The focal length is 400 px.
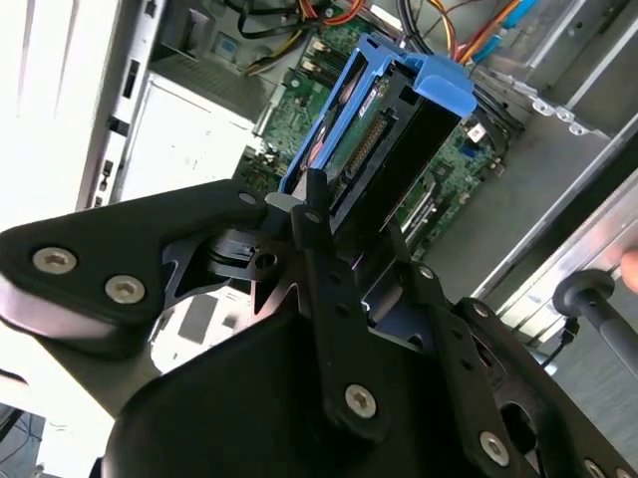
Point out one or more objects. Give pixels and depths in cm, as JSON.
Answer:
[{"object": "blue bracket", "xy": [439, 84], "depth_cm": 11.5}]

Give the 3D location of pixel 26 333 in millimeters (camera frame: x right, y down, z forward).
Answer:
(-48, 16, 64)

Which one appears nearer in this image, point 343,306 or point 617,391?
point 343,306

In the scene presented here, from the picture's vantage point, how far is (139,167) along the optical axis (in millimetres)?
305

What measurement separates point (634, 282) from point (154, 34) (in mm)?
592

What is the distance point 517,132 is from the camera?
1.394 feet

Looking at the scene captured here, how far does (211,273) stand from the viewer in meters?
0.107

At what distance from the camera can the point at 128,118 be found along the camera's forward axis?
27.7 cm

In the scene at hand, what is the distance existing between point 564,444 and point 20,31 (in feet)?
1.771

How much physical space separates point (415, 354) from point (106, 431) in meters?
0.063

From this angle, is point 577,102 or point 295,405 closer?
point 295,405

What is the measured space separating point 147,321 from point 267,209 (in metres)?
0.056

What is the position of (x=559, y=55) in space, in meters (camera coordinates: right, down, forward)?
(0.245, -0.185, 0.396)

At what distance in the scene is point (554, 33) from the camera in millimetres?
262

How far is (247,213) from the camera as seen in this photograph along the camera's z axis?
105 mm

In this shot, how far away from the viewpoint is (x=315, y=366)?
0.070 m

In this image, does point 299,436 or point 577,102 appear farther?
point 577,102

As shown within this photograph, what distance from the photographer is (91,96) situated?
430mm
